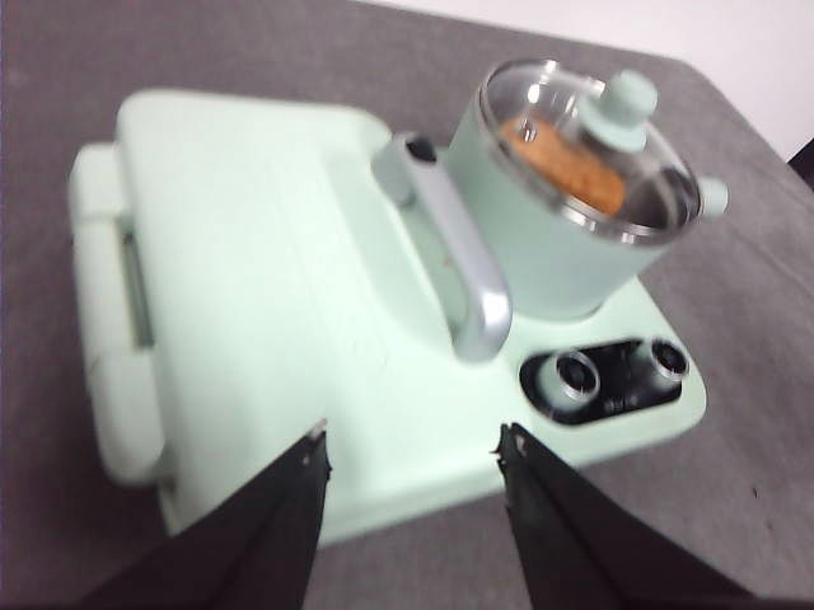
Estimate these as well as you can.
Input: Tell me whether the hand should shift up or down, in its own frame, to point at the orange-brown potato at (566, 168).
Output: up
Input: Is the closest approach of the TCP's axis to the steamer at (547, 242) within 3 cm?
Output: no
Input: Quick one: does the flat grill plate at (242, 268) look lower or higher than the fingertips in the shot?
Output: higher
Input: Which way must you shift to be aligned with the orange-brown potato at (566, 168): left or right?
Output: right
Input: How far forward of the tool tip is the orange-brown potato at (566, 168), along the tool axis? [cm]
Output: 25 cm
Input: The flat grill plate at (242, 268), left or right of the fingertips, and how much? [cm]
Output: left 8 cm
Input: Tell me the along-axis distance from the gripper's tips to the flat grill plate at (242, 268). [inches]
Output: 6 in
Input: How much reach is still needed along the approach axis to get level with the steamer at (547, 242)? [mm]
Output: 213 mm
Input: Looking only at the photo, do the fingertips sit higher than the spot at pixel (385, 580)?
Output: yes
